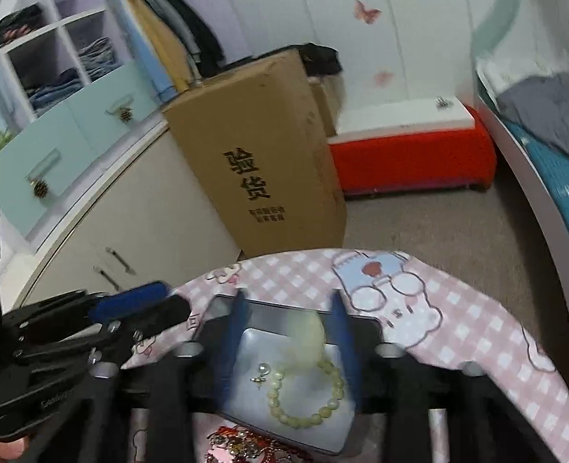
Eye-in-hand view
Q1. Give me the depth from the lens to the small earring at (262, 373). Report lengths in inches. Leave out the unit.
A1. 6.6

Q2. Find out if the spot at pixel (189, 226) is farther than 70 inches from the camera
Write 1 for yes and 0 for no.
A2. 0

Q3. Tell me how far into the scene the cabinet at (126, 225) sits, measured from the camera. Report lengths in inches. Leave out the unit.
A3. 30.2

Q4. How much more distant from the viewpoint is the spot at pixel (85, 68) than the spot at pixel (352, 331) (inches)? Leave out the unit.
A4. 23.4

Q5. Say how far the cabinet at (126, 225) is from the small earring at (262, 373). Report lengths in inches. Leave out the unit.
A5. 30.0

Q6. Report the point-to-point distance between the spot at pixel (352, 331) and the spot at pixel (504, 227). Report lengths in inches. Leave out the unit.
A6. 50.2

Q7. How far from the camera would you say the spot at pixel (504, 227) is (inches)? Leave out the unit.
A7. 38.0

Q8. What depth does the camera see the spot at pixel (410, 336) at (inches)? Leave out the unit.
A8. 8.4

